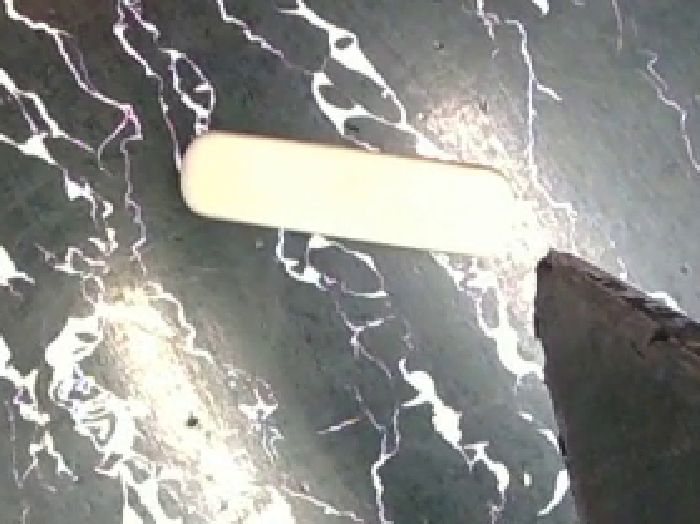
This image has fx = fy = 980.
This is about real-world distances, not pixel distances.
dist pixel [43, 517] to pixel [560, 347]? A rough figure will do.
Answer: 26 cm.
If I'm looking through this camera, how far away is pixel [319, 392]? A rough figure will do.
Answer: 36 cm.
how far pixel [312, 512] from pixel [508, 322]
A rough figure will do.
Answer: 10 cm.
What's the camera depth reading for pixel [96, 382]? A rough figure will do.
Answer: 35 cm.
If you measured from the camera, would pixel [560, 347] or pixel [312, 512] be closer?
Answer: Pixel [560, 347].
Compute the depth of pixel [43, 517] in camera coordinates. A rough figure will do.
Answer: 35 cm.
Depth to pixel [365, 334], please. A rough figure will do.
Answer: 35 cm.
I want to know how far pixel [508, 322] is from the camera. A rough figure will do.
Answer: 36 cm.
